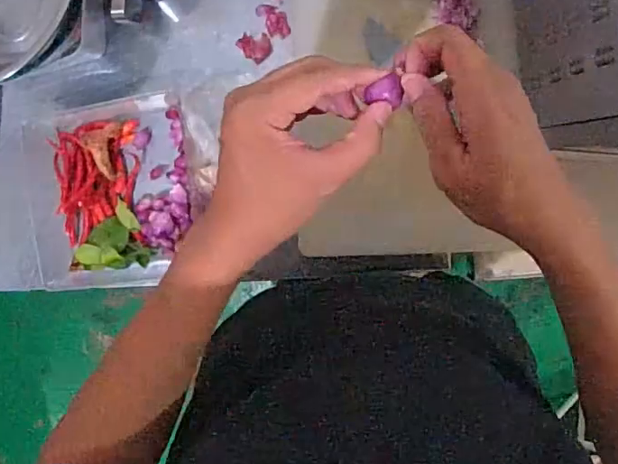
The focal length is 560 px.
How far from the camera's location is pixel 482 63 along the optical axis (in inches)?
11.43

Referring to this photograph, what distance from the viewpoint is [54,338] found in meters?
1.48

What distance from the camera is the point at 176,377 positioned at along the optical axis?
37.2 centimetres

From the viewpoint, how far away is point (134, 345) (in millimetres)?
362
